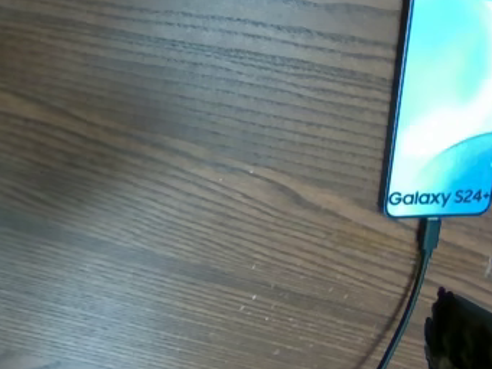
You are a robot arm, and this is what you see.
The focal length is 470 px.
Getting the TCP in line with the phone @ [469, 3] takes 169 mm right and 32 mm up.
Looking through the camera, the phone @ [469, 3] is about 270 mm away.
